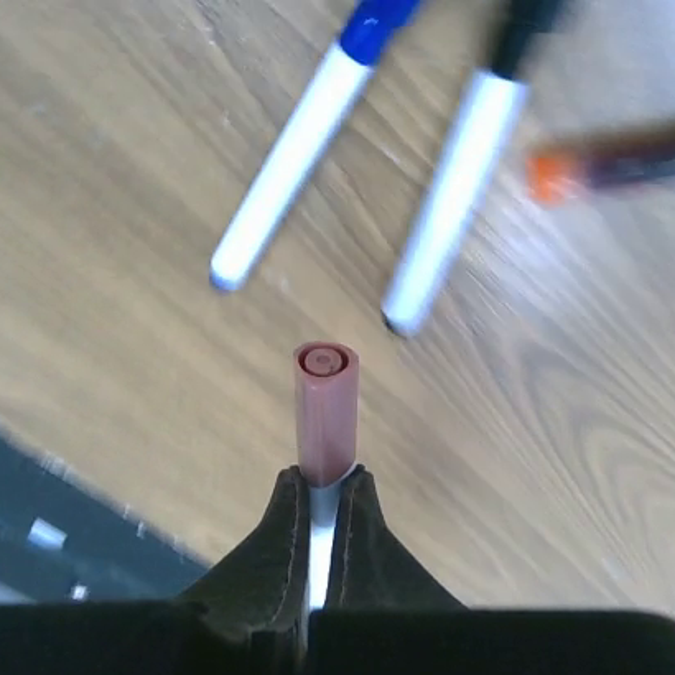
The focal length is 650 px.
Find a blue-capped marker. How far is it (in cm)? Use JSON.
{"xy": [351, 58], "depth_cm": 12.5}
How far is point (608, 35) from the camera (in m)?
0.125
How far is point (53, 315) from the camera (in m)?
0.203
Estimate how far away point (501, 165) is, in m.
0.146
